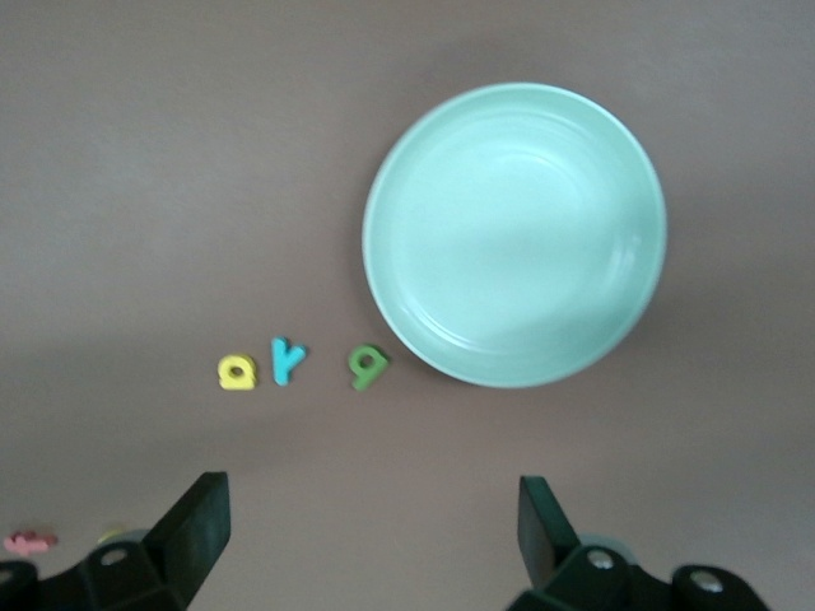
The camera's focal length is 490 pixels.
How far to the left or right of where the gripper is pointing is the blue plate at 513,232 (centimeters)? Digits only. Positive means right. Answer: +8.4
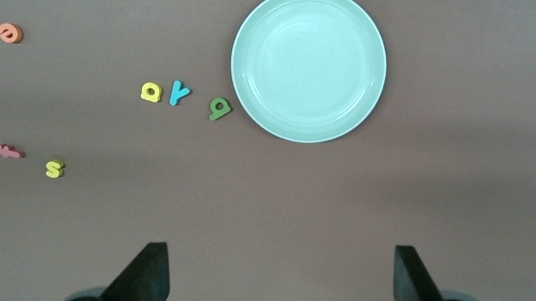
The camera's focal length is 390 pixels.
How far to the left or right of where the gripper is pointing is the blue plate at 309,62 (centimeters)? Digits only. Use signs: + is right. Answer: +1.3
